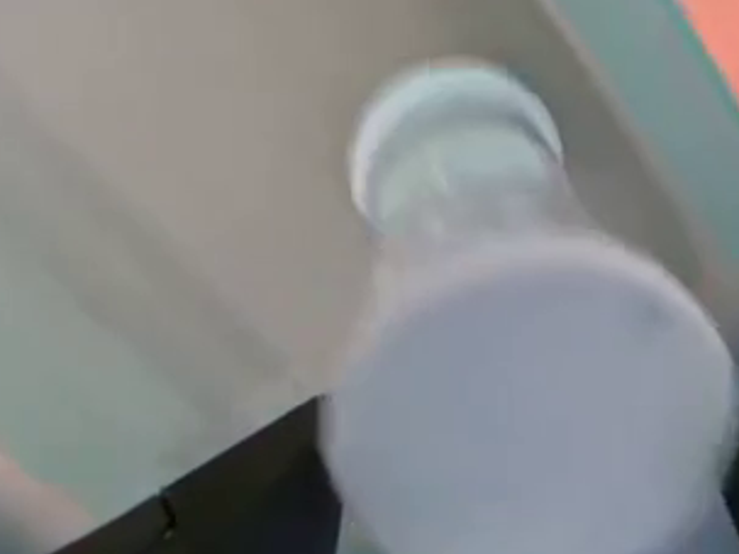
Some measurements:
> Out of the point at [725, 550] and the pale hourglass located at [518, 396], which one is the farther away?
A: the pale hourglass located at [518, 396]
B: the point at [725, 550]
B
> Could you estimate how far the point at [110, 69] is from the camera?
A: 16.6 cm
B: 47.4 cm
C: 9.8 cm
D: 28.0 cm
A
> Distance of the pale hourglass located at [518, 396] relative to the point at [447, 25]?
A: 1.3 cm
B: 10.1 cm
C: 2.6 cm
D: 5.1 cm
B
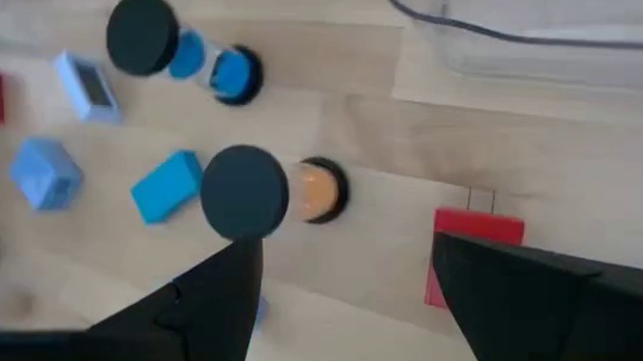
> Out of the orange-sand hourglass located at [255, 191] and the red block located at [480, 224], which one is the farther away?
A: the red block
B: the orange-sand hourglass
A
> Could you estimate how far the point at [430, 130] is from the camera?
A: 12.5 cm
B: 24.4 cm
C: 6.4 cm
B
> Distance of the point at [199, 18] relative to the orange-sand hourglass located at [255, 191]?
A: 52.2 cm
B: 20.4 cm
C: 32.6 cm
D: 83.4 cm
B
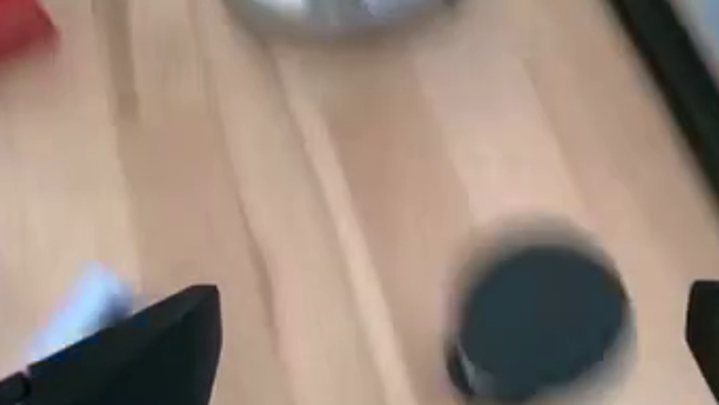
> Out of the dark cylinder located at [539, 324] and the point at [171, 378], which one is the farther away?
A: the dark cylinder located at [539, 324]
B: the point at [171, 378]
A
> Could you estimate how far the point at [411, 80] is from the camera?
A: 14.8 cm
B: 31.7 cm
C: 21.6 cm
D: 46.4 cm
B
> Distance of the dark cylinder located at [539, 324] relative to the point at [411, 80]?
A: 9.7 cm
B: 16.9 cm
B
